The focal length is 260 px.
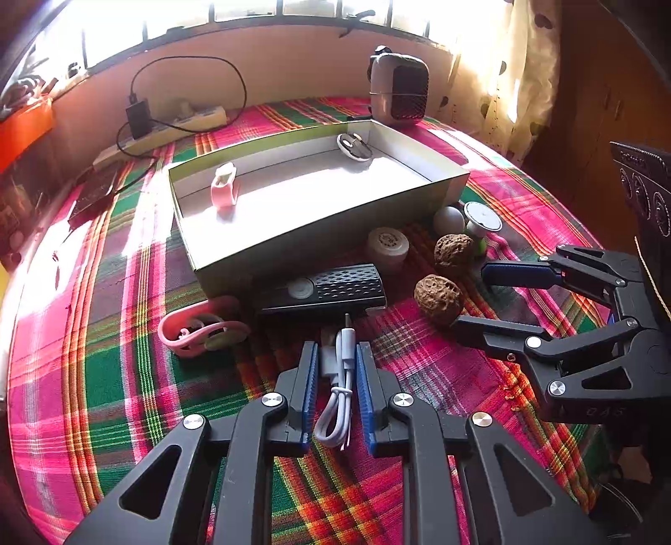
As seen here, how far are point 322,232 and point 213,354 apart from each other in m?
0.091

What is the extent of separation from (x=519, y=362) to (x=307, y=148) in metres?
0.273

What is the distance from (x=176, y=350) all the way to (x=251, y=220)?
0.115 m

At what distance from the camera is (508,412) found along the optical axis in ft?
0.363

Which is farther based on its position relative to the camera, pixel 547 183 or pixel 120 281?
pixel 547 183

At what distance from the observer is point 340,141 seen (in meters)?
0.245

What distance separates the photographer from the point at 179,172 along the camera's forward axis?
188mm

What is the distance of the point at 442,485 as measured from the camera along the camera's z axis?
1.68 inches

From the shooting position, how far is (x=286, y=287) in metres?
0.128

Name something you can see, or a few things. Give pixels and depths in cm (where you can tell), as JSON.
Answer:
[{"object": "walnut", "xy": [438, 296], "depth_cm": 13.1}, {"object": "coiled white USB cable", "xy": [341, 390]}, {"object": "open shallow box", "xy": [420, 185]}, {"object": "pink clip", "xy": [224, 189], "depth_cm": 18.5}, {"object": "pink strap", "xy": [197, 329], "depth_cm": 12.1}, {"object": "black speaker bar", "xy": [327, 289], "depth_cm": 12.9}]

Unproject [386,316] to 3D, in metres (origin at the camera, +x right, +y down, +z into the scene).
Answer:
(0.030, 0.018, 0.147)

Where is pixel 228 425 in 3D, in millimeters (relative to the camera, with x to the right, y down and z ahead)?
(-34, 45, 69)

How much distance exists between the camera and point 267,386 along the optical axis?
11.8cm

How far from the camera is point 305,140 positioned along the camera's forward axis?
0.247 meters

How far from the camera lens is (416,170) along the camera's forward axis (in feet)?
0.850

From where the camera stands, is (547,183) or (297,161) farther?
(547,183)

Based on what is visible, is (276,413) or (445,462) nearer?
(445,462)

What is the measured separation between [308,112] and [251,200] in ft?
1.049
